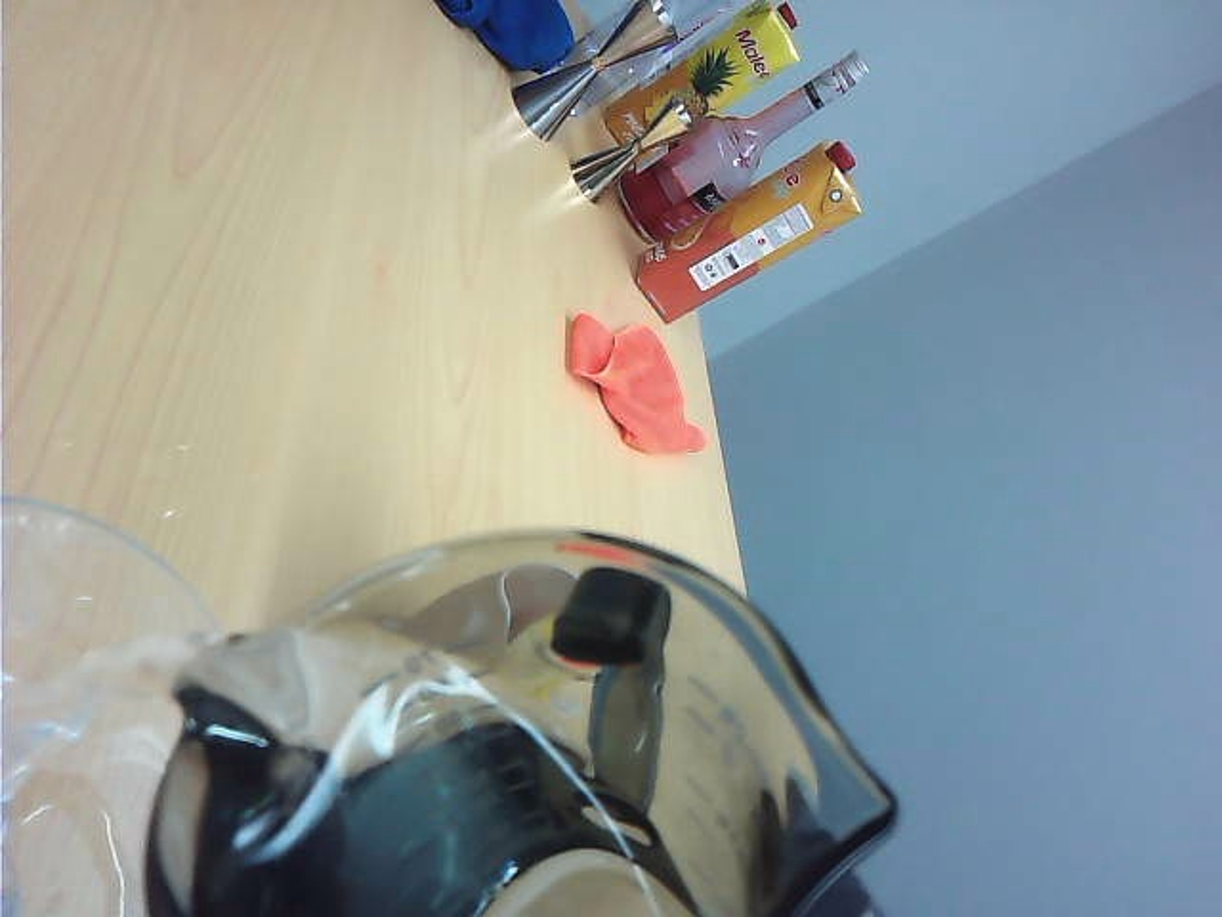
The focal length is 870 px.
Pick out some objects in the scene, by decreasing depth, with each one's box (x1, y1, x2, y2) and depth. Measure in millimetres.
yellow pineapple juice carton: [603, 2, 800, 143], 986 mm
pink liquid bottle: [619, 52, 869, 241], 941 mm
silver metal jigger: [571, 97, 693, 201], 900 mm
silver metal jigger: [512, 0, 678, 139], 853 mm
orange cloth: [567, 313, 706, 453], 763 mm
clear glass bowl: [0, 497, 216, 917], 313 mm

